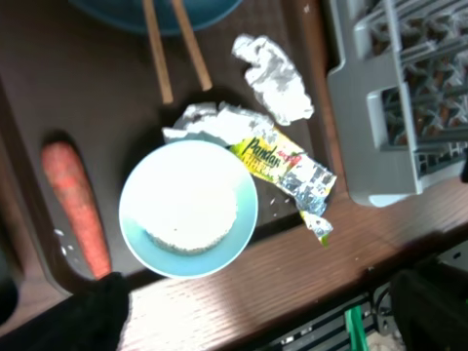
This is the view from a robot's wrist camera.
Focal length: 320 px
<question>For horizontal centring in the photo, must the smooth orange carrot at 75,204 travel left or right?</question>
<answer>Right</answer>
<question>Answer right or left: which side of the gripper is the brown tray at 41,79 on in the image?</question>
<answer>Left</answer>
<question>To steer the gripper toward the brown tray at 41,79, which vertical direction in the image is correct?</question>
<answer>Up</answer>
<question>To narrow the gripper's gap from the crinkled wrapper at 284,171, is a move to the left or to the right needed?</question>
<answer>Right</answer>
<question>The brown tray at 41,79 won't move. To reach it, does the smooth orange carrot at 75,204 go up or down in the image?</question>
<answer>Up</answer>
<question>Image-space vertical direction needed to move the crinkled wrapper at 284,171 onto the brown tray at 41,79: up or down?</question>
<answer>Up</answer>
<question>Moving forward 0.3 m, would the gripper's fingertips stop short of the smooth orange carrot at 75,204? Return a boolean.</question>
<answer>False</answer>
